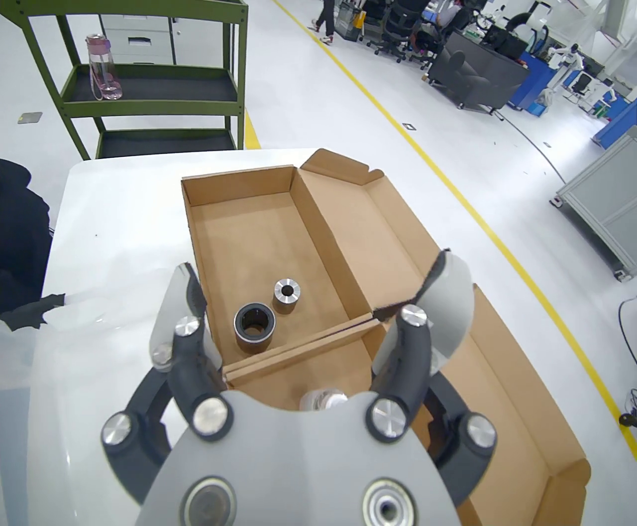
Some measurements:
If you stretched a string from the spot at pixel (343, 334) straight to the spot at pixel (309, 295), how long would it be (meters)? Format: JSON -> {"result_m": 0.10}
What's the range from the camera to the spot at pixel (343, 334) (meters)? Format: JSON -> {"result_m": 0.31}
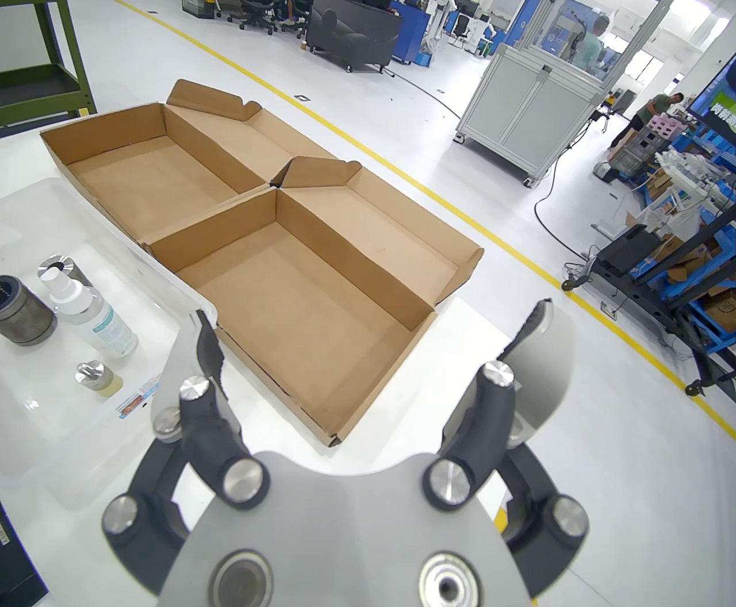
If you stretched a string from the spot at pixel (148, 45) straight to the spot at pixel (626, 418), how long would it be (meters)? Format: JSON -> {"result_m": 4.03}
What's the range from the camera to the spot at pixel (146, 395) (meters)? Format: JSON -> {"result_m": 0.24}
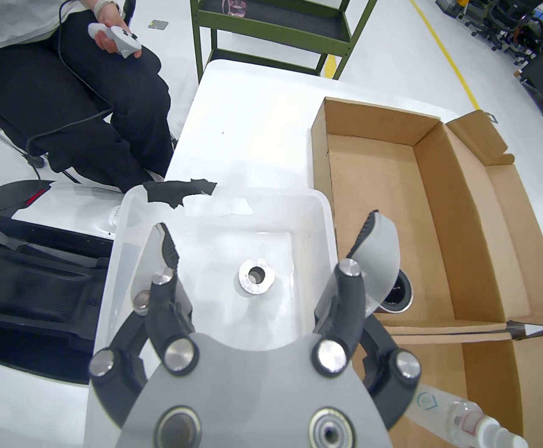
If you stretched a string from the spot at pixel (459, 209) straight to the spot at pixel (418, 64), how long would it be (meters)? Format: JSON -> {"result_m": 2.08}
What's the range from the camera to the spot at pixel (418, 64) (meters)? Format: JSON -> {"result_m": 1.57}
